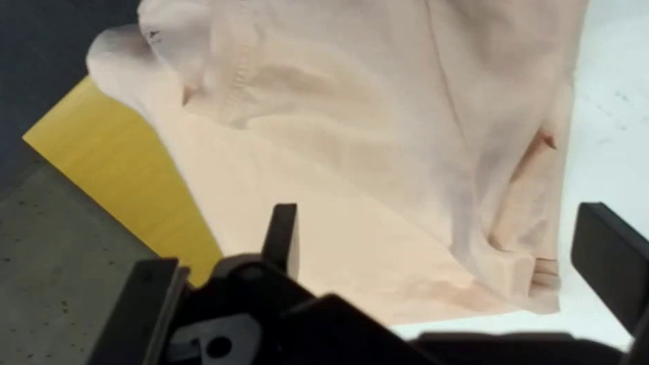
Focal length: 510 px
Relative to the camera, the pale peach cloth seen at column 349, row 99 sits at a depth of 244 mm.
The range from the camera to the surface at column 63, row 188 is 513 mm.
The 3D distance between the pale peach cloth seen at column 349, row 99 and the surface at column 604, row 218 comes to 133 mm.
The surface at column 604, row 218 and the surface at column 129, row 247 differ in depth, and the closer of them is the surface at column 604, row 218.
